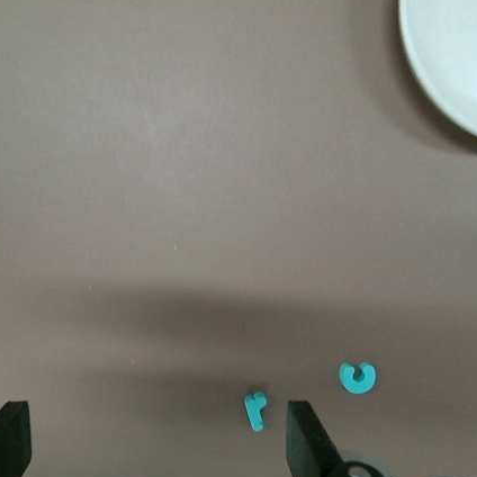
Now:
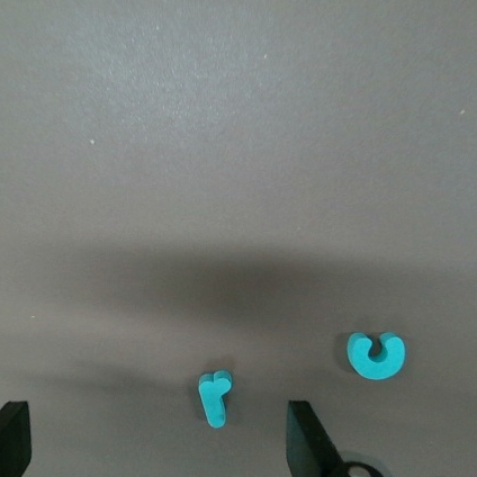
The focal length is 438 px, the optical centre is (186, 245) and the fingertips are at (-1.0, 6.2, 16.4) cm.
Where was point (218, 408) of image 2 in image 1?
[259, 418]
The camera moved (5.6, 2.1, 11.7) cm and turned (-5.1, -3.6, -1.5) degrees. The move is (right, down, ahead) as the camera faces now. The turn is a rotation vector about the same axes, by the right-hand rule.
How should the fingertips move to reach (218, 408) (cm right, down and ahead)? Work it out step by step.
Match in image 1: (259, 418)
Lens distortion: small
Corrected for the turn = (259, 418) rotated by (5.1, 3.6, 1.5) degrees = (281, 378)
Shift in x = 281 - 218 = 63 px
Pixels from centre = 281 - 186 = 95 px
Depth = (focal length * move right - pixels from centre * move ahead) / shift = (438 * 5.6 - 95 * 11.7) / 63 = (2452.8 - 1111.5) / 63 = 1341.3 / 63 = 21.3 cm
Right of the camera = (x - centre x) * depth / focal length = (218 - 186) * 21.3 / 438 = 1.6 cm
Down from the camera = (y - centre y) * depth / focal length = (408 - 245) * 21.3 / 438 = 7.9 cm
From the fingertips = (right, down, depth) - fingertips = (1.6, 7.9, 21.3) - (-1.0, 6.2, 16.4) = (2.6, 1.7, 4.9) cm
Between the fingers? no
